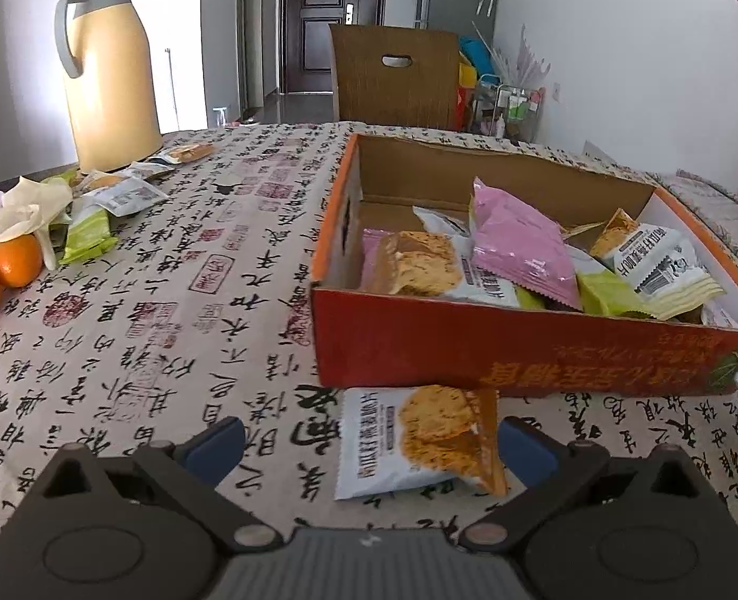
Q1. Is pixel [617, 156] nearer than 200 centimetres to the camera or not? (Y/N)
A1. Y

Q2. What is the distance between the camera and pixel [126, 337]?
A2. 23.1 centimetres

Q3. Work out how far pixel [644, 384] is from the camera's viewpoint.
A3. 20.0 centimetres

